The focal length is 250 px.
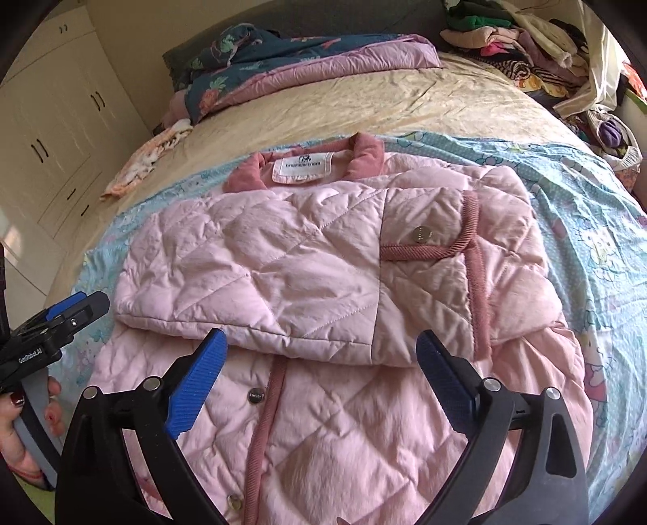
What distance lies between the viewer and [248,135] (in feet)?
1.95

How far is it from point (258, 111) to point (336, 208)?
76.9 centimetres

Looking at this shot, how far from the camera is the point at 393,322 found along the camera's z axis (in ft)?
0.50

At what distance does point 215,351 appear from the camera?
0.322 ft

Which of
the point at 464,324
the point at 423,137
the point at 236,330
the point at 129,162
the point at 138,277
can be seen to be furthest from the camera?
the point at 129,162

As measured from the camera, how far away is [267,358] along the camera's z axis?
189 mm

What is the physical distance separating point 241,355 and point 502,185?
30.1cm

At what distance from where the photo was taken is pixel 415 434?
0.12 meters

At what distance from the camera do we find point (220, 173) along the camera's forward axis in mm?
454

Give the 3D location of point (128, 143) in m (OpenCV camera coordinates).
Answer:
(-1.948, -1.228, 1.699)

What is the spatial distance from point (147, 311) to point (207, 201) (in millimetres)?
151

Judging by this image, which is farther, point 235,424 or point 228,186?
point 228,186

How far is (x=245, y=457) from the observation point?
13.6cm

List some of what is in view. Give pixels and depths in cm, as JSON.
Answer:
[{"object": "metal snap", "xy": [421, 234], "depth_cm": 17.0}, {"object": "darker pink collar", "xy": [364, 158], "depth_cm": 29.3}, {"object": "pink quilted jacket", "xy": [324, 283], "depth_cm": 17.6}, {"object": "white label", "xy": [301, 166], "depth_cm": 34.3}]

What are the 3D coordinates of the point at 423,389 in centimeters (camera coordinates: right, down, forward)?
(6.8, 8.3, 14.0)

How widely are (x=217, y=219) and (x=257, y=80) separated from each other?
3.166 feet

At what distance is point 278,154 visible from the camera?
1.286 feet

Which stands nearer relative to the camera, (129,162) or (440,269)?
(440,269)
